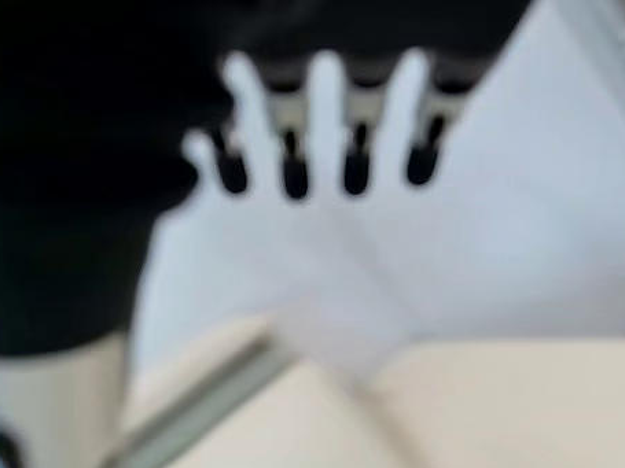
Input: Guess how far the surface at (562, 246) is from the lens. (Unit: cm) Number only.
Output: 97
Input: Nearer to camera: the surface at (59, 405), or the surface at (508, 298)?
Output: surface at (59, 405)
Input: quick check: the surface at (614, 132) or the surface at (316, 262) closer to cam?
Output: surface at (316, 262)
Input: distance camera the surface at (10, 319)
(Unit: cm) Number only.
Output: 10
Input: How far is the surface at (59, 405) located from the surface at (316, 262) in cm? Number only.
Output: 72
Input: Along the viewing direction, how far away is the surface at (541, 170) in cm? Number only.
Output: 98
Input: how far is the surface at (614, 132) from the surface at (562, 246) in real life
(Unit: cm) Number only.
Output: 31
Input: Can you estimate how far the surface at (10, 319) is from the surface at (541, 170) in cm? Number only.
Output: 107
